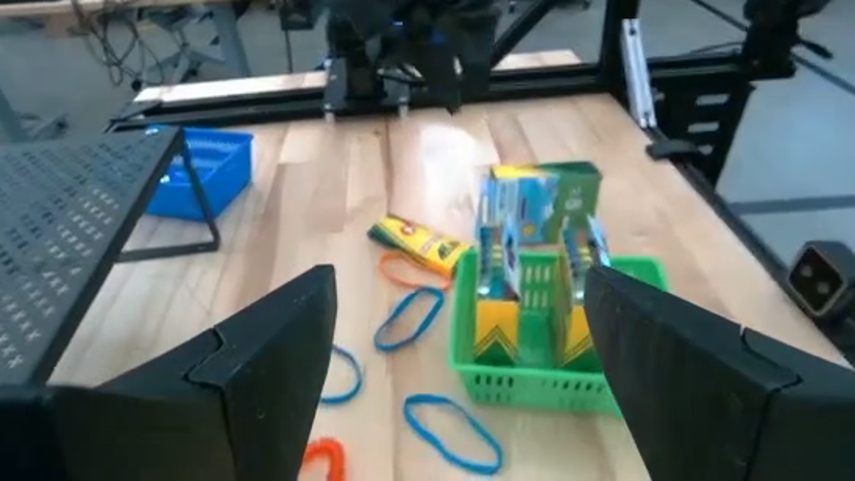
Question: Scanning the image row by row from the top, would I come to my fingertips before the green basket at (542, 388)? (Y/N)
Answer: Y

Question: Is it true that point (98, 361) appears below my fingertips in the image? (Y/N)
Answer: Y

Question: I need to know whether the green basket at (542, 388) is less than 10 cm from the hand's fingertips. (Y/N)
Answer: N

